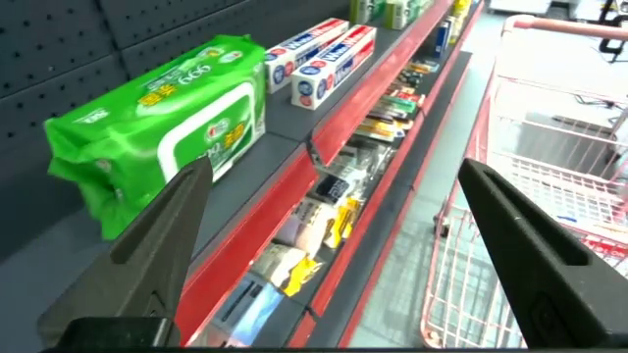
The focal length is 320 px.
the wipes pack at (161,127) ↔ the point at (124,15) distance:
34.6 centimetres
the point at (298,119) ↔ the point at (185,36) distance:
31.1 centimetres
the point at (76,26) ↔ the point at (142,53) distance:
9.5 centimetres
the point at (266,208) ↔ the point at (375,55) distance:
37.5 centimetres
